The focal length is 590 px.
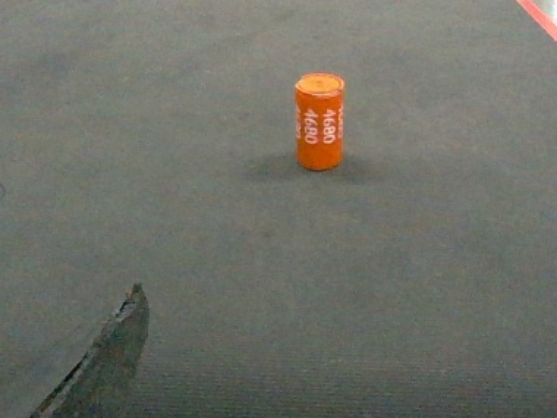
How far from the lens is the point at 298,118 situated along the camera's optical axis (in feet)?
1.76

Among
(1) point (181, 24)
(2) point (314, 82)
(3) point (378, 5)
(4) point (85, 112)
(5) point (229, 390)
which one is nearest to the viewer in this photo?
(5) point (229, 390)

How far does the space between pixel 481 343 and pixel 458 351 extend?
17 mm

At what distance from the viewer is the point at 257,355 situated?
379mm

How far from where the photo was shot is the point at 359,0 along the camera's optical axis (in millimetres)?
1077

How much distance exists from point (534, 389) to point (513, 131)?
0.35 metres

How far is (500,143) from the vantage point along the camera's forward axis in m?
0.60

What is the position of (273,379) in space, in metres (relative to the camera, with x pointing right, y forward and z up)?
(-0.003, 0.369, -0.104)

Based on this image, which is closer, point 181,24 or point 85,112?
point 85,112

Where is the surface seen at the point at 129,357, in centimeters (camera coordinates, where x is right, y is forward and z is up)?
(-2.5, 10.0, -2.4)

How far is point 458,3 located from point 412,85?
433mm

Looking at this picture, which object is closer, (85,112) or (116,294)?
(116,294)

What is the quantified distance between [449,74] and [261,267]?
466mm

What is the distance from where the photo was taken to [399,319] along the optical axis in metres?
0.39

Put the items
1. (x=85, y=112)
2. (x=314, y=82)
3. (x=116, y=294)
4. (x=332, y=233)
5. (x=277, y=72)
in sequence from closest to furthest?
(x=116, y=294)
(x=332, y=233)
(x=314, y=82)
(x=85, y=112)
(x=277, y=72)

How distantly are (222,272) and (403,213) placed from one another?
0.16 m

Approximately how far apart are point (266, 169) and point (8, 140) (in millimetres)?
280

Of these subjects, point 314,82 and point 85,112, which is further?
point 85,112

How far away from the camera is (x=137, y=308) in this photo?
9.3 centimetres

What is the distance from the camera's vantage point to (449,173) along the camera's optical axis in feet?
1.80

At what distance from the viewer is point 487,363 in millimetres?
366

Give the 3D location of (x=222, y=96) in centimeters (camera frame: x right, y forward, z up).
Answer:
(-7.0, 71.1, 13.8)

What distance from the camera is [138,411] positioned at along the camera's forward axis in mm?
368
